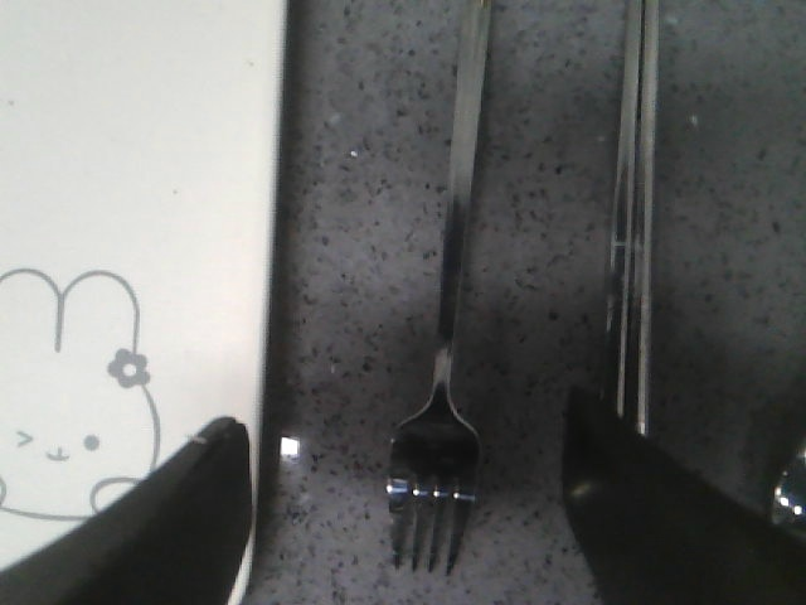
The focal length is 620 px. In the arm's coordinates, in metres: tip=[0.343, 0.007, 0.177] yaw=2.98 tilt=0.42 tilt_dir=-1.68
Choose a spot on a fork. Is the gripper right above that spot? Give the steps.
Fork: pixel (435, 456)
Spot straight below the gripper: (418, 414)
Gap right in the image ≈ 0.004 m
Gap up in the image ≈ -0.012 m
Image right, in the arm's axes = (cos(yaw), sin(yaw)) = (cos(2.98), sin(2.98)) = (-0.987, 0.161)
Image up, in the arm's axes = (-sin(yaw), cos(yaw)) = (-0.161, -0.987)
Move = gap right * image right + gap up * image up = 0.004 * (-0.987, 0.161) + (-0.012) * (-0.161, -0.987) = (-0.002, 0.012) m
Goal = tip + move = (0.343, 0.007) + (-0.002, 0.012) = (0.341, 0.019) m
Distance to move = sqrt((-0.002)^2 + 0.012^2) = 0.012 m
Lined up (within 0.02 m)? 0.012 < 0.02, so yes
